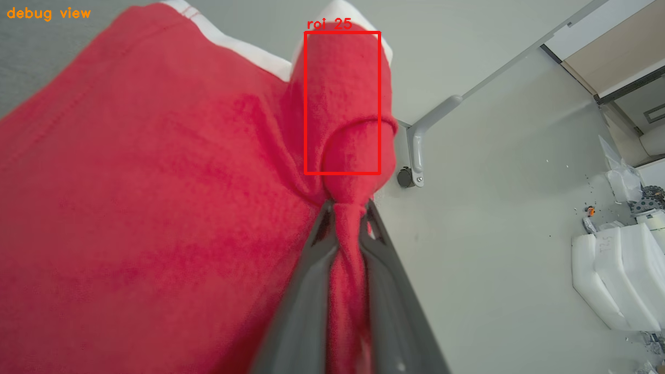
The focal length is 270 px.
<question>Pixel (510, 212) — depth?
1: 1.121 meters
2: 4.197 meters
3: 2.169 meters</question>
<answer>1</answer>
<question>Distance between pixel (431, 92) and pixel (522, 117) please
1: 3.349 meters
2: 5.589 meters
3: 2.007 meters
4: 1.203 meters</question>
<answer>4</answer>
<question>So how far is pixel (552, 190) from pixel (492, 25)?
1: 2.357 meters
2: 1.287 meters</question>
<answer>2</answer>
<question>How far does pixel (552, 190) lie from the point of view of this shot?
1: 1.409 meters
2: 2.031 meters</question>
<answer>1</answer>
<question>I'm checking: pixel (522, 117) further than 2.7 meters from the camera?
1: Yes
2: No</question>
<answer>2</answer>
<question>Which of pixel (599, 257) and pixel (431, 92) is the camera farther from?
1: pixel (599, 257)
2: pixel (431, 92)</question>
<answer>1</answer>
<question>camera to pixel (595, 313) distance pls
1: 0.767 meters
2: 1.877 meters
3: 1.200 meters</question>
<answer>3</answer>
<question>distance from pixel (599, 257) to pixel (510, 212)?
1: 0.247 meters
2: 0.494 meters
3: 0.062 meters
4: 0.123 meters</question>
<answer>2</answer>
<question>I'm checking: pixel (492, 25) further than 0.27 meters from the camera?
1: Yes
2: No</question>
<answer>1</answer>
